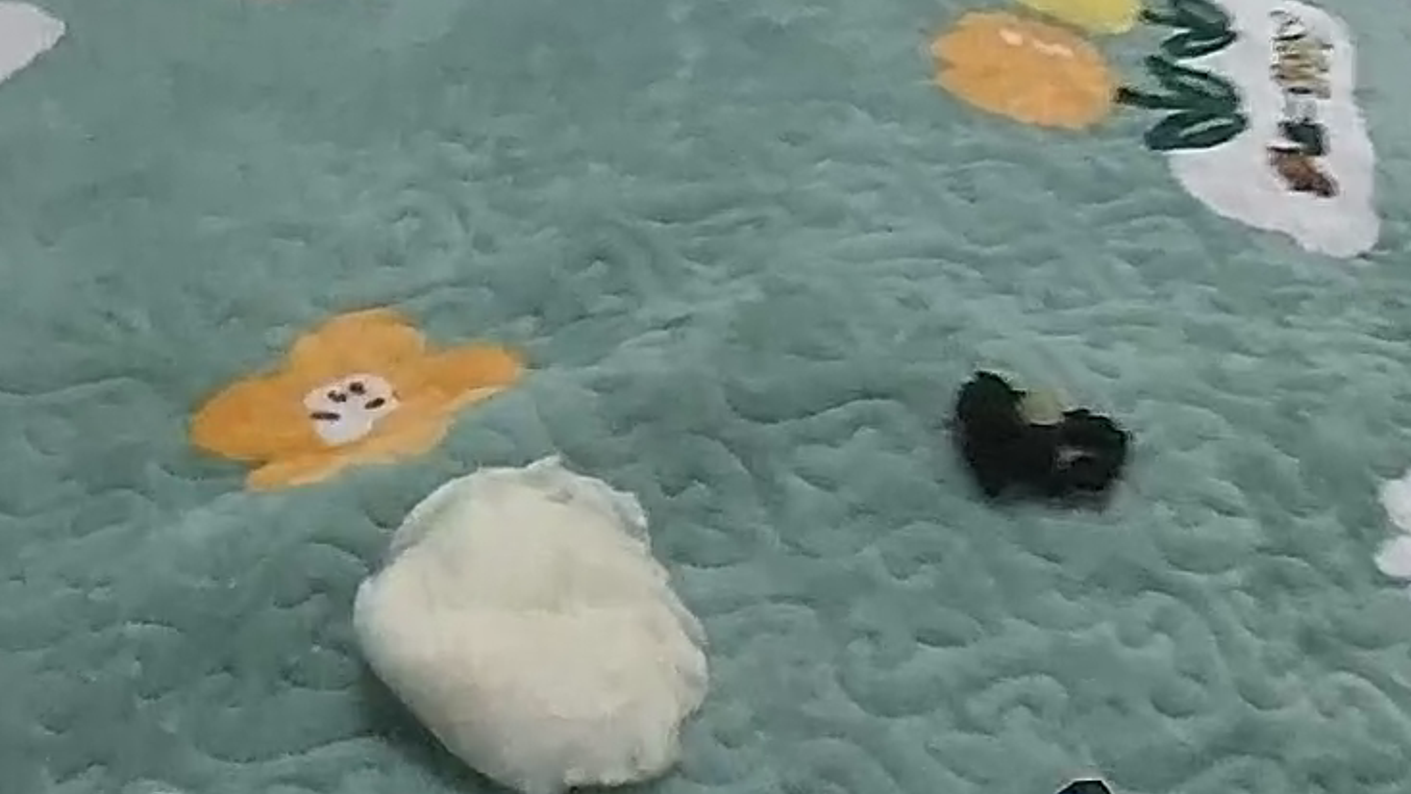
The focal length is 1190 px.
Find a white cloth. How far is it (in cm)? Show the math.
Position in the image: (521, 616)
Edge pixels: (452, 480), (604, 785)
Apparent size = sqrt((604 - 452)**2 + (785 - 480)**2) = 341 px
True size ~ 7.5 cm
Depth = focal length * true size / apparent size = 1190 * 7.5 / 341 = 26.2 cm
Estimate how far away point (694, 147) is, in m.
0.382
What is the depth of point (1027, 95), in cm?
41.9
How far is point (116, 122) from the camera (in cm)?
38.1
